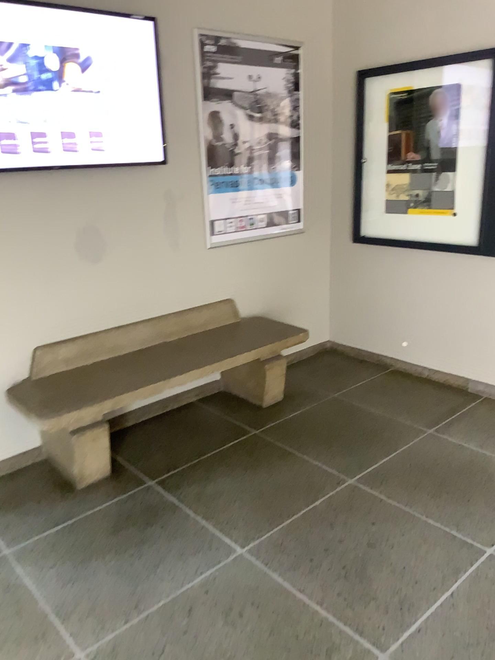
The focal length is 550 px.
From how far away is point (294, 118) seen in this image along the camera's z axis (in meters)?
3.70

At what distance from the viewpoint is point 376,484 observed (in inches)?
101

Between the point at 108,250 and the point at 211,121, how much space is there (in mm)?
1011

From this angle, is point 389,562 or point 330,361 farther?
point 330,361

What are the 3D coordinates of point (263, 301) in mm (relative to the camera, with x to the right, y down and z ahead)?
(117, -149, 3887)

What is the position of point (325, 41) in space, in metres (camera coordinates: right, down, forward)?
(0.53, -1.91, 3.73)

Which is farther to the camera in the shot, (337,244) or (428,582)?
(337,244)

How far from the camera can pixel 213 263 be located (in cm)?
353

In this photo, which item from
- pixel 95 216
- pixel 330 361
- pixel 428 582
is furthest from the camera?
pixel 330 361

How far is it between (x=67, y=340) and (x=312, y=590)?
1.77 metres

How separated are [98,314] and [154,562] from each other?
1.41 m

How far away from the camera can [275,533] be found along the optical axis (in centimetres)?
227

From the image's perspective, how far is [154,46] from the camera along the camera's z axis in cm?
289

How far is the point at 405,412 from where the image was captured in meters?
3.26

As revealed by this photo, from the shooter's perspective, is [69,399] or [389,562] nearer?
[389,562]

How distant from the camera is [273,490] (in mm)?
2564

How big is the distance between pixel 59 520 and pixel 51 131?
180 cm

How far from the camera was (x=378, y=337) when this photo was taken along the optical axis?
4.03 meters

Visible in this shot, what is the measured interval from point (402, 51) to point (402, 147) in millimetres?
559

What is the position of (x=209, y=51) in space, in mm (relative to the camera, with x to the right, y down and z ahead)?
(-217, -1565, 3174)

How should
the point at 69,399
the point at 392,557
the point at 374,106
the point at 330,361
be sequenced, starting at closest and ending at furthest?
1. the point at 392,557
2. the point at 69,399
3. the point at 374,106
4. the point at 330,361

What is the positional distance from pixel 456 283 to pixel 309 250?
1.07 meters

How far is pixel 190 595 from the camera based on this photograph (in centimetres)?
197
